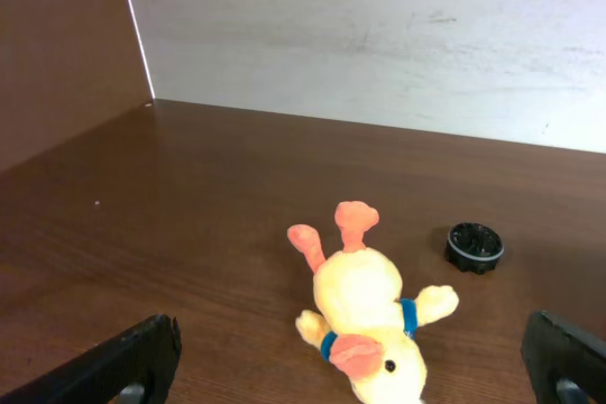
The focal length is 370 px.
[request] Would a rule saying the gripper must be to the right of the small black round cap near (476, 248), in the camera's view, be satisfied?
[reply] no
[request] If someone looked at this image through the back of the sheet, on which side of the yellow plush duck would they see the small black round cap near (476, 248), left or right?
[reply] left
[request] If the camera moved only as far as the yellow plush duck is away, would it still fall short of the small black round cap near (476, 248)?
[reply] yes
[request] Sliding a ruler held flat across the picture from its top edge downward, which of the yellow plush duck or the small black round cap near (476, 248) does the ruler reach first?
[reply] the small black round cap
